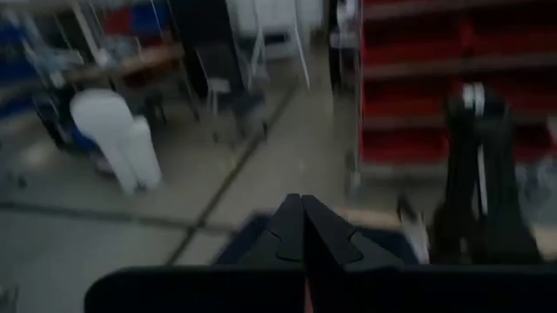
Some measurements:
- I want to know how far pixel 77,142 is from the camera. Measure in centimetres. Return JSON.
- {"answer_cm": 277.5}
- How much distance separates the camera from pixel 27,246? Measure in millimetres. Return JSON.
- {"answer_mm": 1962}
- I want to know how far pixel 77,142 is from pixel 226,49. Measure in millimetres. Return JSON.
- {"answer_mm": 1752}
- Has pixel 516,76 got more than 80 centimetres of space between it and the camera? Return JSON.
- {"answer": true}
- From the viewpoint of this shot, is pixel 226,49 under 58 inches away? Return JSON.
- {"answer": false}
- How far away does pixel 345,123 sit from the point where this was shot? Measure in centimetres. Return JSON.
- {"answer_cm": 307.5}
